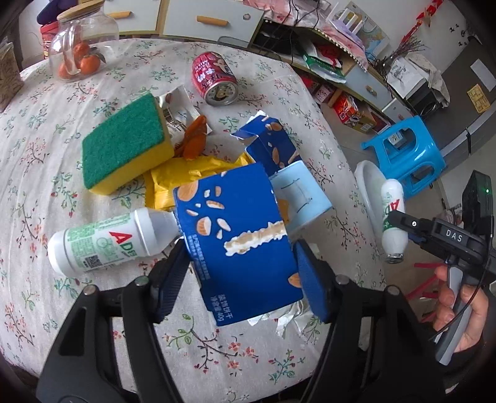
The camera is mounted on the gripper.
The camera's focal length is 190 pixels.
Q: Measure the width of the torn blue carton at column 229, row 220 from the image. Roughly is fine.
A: 6 cm
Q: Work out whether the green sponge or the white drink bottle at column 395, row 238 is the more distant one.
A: the white drink bottle
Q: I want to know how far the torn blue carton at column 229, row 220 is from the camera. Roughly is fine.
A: 11 cm
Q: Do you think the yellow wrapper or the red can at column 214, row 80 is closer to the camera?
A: the yellow wrapper
